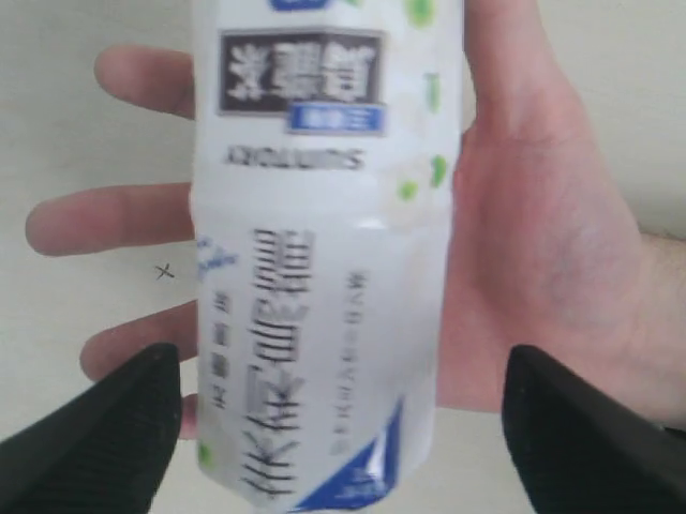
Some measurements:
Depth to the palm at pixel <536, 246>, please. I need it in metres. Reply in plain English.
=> Somewhere near 0.129 m.
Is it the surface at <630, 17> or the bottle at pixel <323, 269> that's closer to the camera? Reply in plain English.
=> Looks like the bottle at pixel <323, 269>.
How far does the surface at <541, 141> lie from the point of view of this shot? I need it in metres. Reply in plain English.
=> 0.122 m, roughly.
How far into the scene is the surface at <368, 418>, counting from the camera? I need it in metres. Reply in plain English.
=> 0.100 m.
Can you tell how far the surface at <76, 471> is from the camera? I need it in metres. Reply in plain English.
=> It's roughly 0.076 m from the lens.
